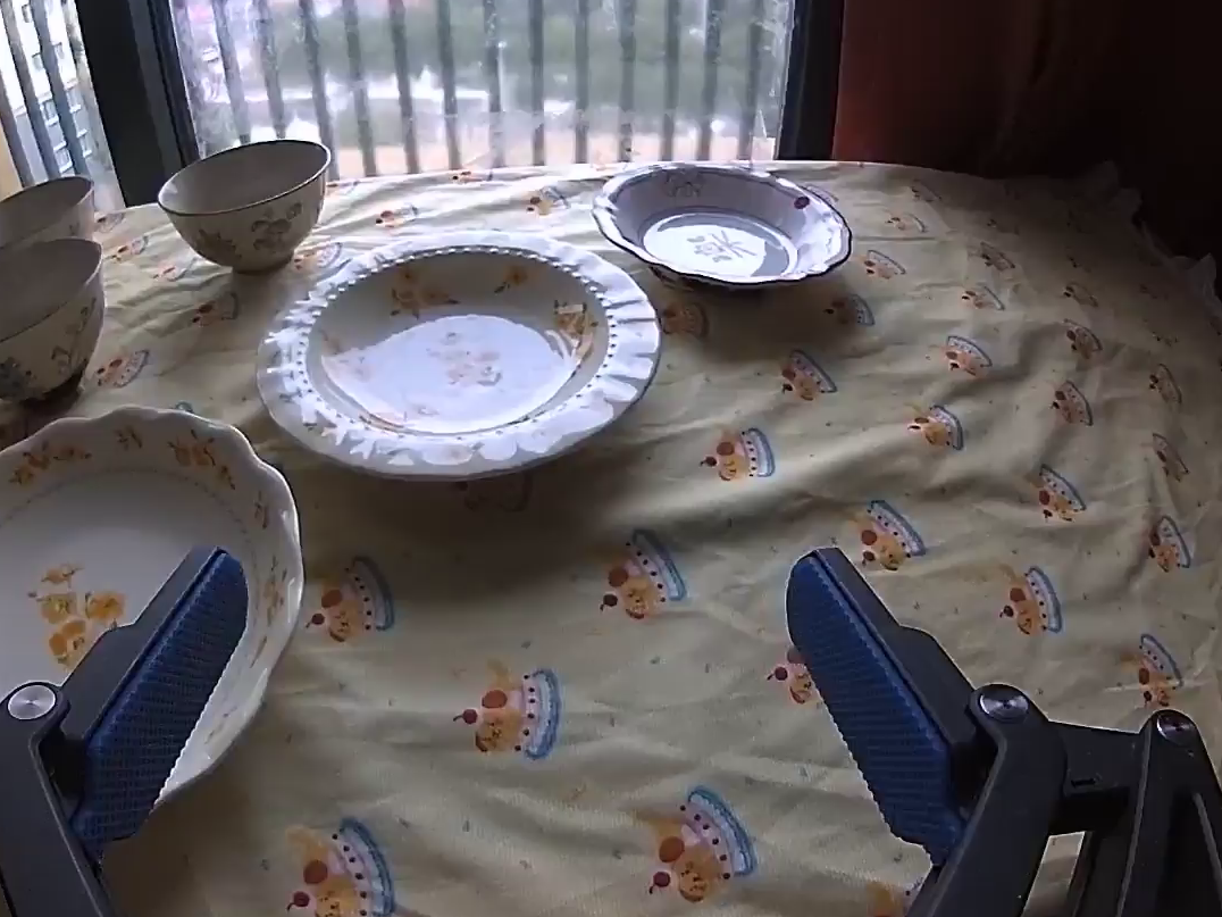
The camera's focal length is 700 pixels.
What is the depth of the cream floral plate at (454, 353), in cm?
34.7
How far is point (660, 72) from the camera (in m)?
0.73
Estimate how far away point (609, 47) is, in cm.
71.0
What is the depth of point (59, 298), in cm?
38.7
